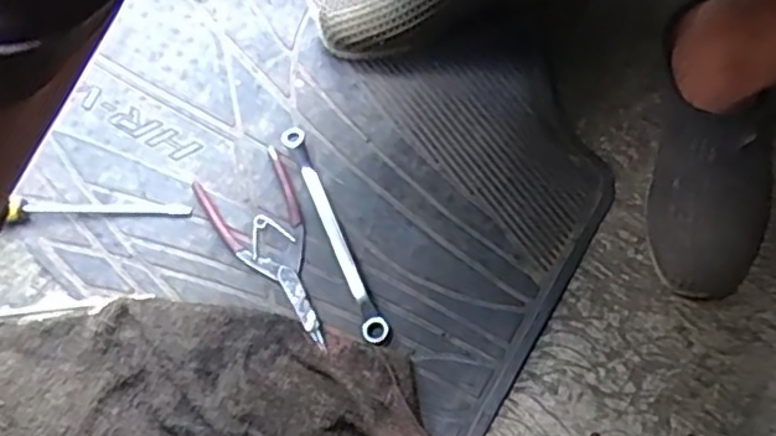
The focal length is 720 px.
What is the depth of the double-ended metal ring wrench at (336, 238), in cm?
64.4
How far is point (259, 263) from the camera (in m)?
0.63
